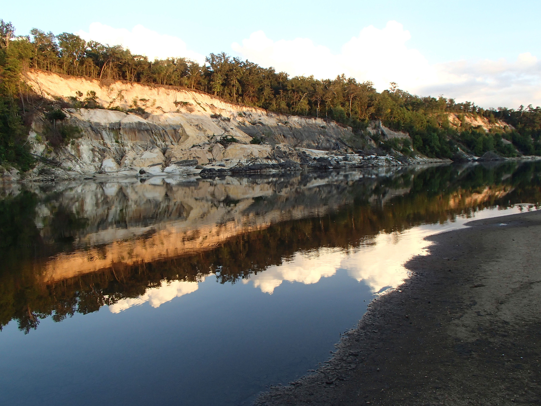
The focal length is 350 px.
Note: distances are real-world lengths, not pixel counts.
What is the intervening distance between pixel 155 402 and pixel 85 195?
1077 inches

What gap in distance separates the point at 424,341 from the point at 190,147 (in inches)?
2214

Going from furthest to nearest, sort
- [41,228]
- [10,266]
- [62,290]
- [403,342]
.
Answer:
[41,228], [10,266], [62,290], [403,342]

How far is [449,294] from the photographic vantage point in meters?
7.00

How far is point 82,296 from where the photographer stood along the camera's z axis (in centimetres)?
812

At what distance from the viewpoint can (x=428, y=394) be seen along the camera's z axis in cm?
411

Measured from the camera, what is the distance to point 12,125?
4212 centimetres

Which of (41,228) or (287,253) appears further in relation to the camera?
(41,228)

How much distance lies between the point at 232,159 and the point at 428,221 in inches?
1825

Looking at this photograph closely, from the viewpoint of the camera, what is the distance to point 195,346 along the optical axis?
574 centimetres

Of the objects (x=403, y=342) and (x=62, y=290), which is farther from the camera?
(x=62, y=290)

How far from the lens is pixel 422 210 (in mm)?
18750

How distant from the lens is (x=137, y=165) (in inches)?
2099

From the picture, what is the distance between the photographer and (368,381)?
444cm

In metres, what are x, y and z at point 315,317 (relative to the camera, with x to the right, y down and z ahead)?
(0.86, 2.18, 6.59)

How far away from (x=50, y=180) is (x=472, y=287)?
49.5 m

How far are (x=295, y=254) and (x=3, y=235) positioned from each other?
1236 centimetres

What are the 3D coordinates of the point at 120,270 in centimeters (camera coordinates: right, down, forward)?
(-422, 191, 974)

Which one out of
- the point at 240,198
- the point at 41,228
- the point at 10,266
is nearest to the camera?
the point at 10,266

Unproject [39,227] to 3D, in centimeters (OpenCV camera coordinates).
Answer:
(-1067, 114, 1596)

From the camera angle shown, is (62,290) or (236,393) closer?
(236,393)

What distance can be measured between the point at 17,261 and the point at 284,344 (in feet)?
31.8

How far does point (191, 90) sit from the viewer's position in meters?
70.6
